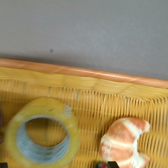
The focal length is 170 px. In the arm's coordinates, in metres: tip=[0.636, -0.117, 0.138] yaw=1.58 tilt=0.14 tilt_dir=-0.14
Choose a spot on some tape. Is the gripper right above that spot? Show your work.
Tape: at (43, 133)
Spot straight below the gripper: (62, 128)
Offset right in the picture ≈ -0.037 m
Offset up in the picture ≈ -0.031 m
Picture right, in the arm's axes = (cos(yaw), sin(yaw)) = (cos(1.58), sin(1.58)) = (-0.009, 1.000)
Picture up, in the arm's axes = (-sin(yaw), cos(yaw)) = (-1.000, -0.009)
Move = offset right × picture right + offset up × picture up = -0.037 × (-0.009, 1.000) + (-0.031) × (-1.000, -0.009) = (0.031, -0.037) m
New position = tip + move = (0.636, -0.117) + (0.031, -0.037) = (0.667, -0.154) m
Length of the move = √(0.031² + (-0.037)²) = 0.048 m
Lined up (within 0.02 m)? 0.048 ≥ 0.02, so no
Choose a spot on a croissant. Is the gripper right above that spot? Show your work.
Croissant: at (125, 143)
Spot straight below the gripper: (62, 128)
Offset right in the picture ≈ 0.097 m
Offset up in the picture ≈ -0.029 m
Picture right, in the arm's axes = (cos(yaw), sin(yaw)) = (cos(1.58), sin(1.58)) = (-0.009, 1.000)
Picture up, in the arm's axes = (-sin(yaw), cos(yaw)) = (-1.000, -0.009)
Move = offset right × picture right + offset up × picture up = 0.097 × (-0.009, 1.000) + (-0.029) × (-1.000, -0.009) = (0.028, 0.097) m
New position = tip + move = (0.636, -0.117) + (0.028, 0.097) = (0.664, -0.020) m
Length of the move = √(0.028² + 0.097²) = 0.101 m
Lined up (within 0.02 m)? 0.101 ≥ 0.02, so no
